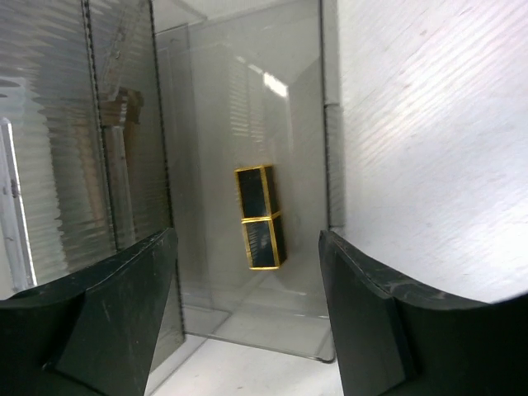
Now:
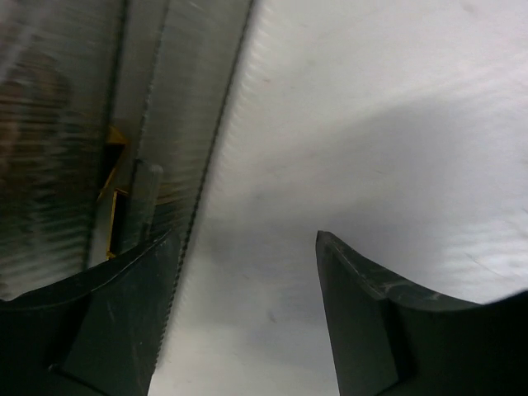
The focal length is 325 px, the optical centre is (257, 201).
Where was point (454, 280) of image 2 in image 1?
[386, 132]
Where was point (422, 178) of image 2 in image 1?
[342, 85]
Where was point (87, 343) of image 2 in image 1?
on the gripper
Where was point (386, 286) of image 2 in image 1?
on the gripper
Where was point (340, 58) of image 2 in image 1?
[271, 46]
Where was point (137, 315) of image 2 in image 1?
on the gripper
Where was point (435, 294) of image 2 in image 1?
on the gripper
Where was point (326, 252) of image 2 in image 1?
on the gripper
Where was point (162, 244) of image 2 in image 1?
on the gripper
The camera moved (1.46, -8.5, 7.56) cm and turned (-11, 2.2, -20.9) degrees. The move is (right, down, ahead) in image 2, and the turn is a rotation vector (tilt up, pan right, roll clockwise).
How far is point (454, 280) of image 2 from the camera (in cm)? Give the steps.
Match in image 1: (386, 132)
Lens distortion: small
Without the rotation = (386, 132) rotated by (11, -2.2, 20.9) degrees = (405, 118)
Disparity in y = 118 - 280 = -162 px
Pixels from centre = 118 - 201 = -83 px
Depth = (focal length · move down - pixels from centre · move ahead) / disparity = (325 · (-8.5) - (-83) · 7.56) / (-162) = (-2762.5 - (-627.48)) / (-162) = -2135.02 / (-162) = 13.2 cm
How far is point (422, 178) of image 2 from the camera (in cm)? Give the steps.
Match in image 1: (342, 85)
Lens distortion: small
Without the rotation = (342, 85) rotated by (11, -2.2, 20.9) degrees = (385, 52)
Disparity in y = 52 - 178 = -126 px
Pixels from centre = 52 - 201 = -149 px
Depth = (focal length · move down - pixels from centre · move ahead) / disparity = (325 · (-8.5) - (-149) · 7.56) / (-126) = (-2762.5 - (-1126.44)) / (-126) = -1636.06 / (-126) = 13.0 cm
